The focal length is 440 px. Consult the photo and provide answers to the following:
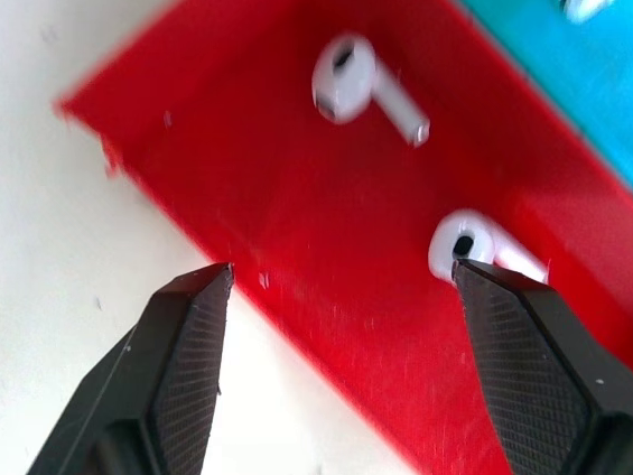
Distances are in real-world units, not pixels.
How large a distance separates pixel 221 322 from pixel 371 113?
120 millimetres

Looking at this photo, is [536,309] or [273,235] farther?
[273,235]

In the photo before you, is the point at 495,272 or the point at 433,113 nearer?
the point at 495,272

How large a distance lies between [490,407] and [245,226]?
11.7cm

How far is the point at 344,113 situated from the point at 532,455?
141 millimetres

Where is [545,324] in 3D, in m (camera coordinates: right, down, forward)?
(0.036, 0.014, 0.068)

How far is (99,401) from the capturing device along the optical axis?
6.1 centimetres

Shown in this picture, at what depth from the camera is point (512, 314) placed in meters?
0.075

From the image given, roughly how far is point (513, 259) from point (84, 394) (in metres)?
0.155

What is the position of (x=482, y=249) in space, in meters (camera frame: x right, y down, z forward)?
(0.062, 0.004, 0.164)

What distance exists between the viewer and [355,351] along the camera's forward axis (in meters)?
0.178

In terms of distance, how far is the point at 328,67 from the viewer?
17.4 cm

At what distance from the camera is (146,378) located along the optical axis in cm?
6.3

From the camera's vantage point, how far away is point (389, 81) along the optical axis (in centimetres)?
18.0

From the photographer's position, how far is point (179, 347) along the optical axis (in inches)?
2.68

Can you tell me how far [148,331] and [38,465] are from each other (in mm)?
22

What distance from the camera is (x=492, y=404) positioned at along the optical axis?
82mm

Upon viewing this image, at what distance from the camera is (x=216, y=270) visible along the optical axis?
0.316ft

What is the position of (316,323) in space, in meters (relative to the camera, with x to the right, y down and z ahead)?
(0.000, 0.035, 0.179)

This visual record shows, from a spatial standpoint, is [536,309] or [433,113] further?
[433,113]

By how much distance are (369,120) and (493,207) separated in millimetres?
63
